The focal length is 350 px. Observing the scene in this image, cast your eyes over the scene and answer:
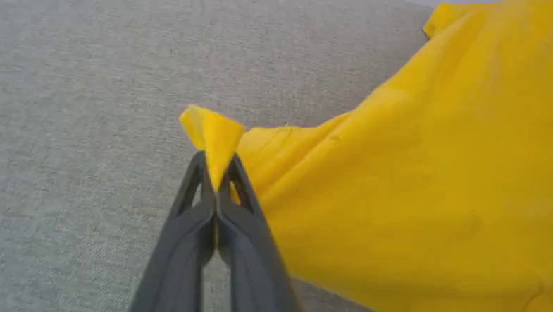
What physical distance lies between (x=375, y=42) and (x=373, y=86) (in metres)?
0.061

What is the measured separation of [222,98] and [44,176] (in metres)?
0.118

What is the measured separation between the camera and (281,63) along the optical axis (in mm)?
269

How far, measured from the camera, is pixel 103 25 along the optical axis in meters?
0.243

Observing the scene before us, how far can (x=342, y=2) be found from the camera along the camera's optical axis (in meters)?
0.353

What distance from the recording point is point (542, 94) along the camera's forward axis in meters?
0.280

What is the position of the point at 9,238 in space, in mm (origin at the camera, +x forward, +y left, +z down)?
(164, 134, 42)

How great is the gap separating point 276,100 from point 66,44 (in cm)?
15.7

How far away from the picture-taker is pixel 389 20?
353mm

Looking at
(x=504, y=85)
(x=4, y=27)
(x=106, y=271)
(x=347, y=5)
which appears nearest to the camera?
(x=106, y=271)

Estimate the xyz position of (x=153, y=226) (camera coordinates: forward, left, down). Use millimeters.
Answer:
(185, 65, 37)

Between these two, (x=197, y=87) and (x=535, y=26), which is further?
(x=535, y=26)

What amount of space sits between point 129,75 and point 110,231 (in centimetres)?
10.6

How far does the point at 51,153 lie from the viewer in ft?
0.607

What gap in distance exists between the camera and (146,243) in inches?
7.12

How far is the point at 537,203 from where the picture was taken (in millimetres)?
233

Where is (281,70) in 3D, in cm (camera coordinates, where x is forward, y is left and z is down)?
(26.4, -0.4, -6.5)

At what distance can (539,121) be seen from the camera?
0.272m

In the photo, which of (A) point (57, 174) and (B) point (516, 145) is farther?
(B) point (516, 145)

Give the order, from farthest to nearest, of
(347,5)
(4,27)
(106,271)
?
(347,5) > (4,27) > (106,271)

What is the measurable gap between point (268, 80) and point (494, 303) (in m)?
0.186

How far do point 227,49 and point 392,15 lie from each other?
0.197m

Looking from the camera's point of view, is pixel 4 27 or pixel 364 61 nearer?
pixel 4 27
